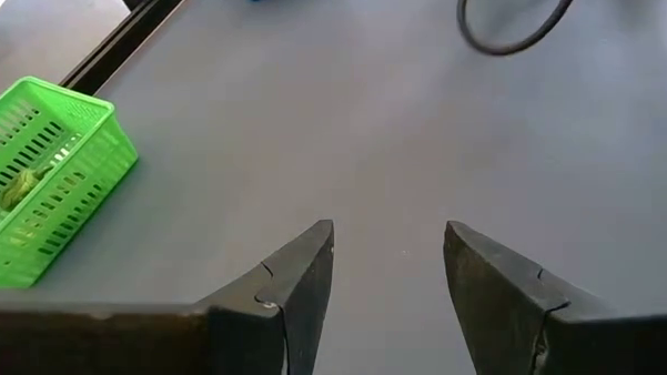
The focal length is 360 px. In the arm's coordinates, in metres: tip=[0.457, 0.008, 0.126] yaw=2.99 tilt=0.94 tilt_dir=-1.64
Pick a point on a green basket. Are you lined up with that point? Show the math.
Green basket: pixel (59, 135)
Going straight down, the gripper lands at: (395, 328)
Gap right in the picture ~ -0.299 m
Gap up in the picture ~ 0.172 m
Picture right, in the arm's axes = (cos(yaw), sin(yaw)) = (cos(2.99), sin(2.99)) = (-0.989, 0.151)
Picture up, in the arm's axes = (-sin(yaw), cos(yaw)) = (-0.151, -0.989)
Move = gap right * picture right + gap up * picture up = -0.299 * (-0.989, 0.151) + 0.172 * (-0.151, -0.989) = (0.270, -0.215) m
New position = tip + move = (0.457, 0.008) + (0.270, -0.215) = (0.727, -0.207) m
Length of the move = sqrt(0.270**2 + (-0.215)**2) = 0.345 m
Lined up (within 0.02 m)? 0.345 >= 0.02, so no
